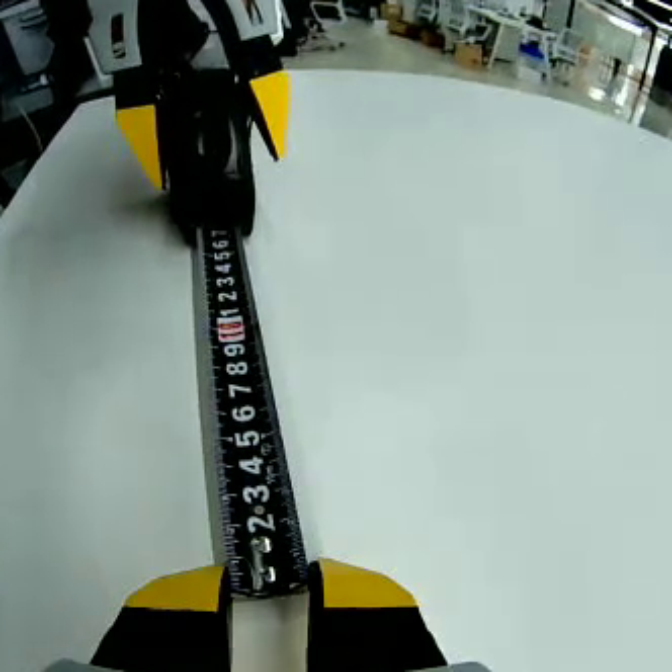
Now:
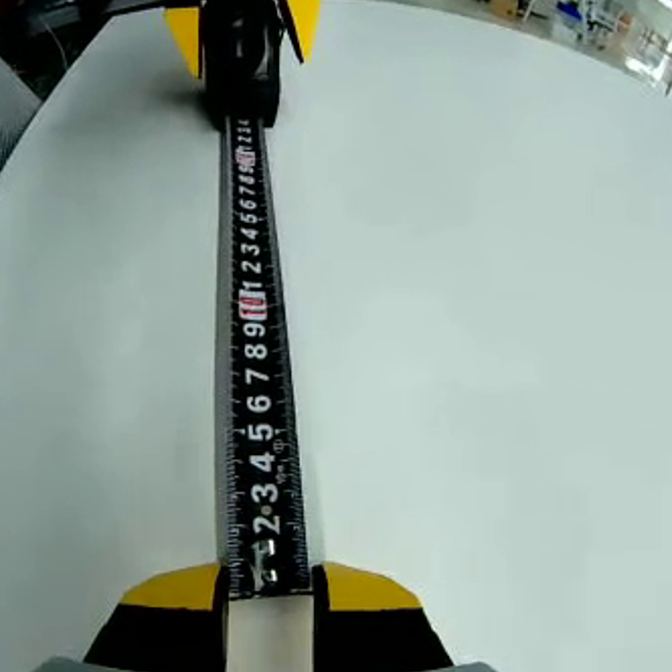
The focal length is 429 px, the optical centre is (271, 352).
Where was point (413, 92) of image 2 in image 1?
[393, 169]
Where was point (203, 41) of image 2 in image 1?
[162, 135]
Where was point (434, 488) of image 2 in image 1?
hidden
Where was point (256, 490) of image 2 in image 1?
moved
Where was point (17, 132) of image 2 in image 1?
out of view
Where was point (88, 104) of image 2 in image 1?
[50, 207]
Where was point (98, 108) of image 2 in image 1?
[60, 212]
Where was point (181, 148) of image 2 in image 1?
[146, 261]
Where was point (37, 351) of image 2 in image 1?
[3, 508]
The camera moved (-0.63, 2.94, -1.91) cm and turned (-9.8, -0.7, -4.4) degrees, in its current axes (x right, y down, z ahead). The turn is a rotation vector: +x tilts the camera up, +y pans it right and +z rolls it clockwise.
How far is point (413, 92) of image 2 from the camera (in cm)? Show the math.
In image 1: (393, 169)
Lens distortion: too large to triangulate
Depth by eye: about 26.8 cm
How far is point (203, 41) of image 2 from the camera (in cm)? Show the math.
In image 1: (162, 135)
Lens distortion: too large to triangulate
Depth by eye: about 20.5 cm
